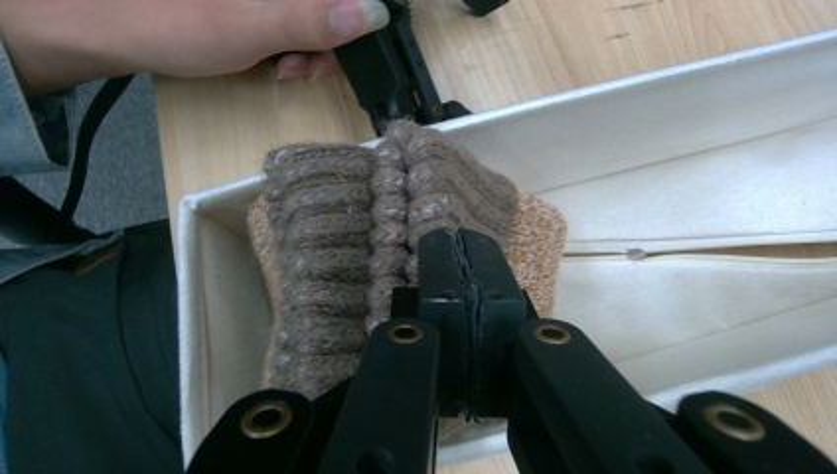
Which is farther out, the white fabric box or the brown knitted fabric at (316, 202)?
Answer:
The white fabric box, by depth.
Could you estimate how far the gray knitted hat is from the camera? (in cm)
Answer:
Its depth is about 13.4 cm.
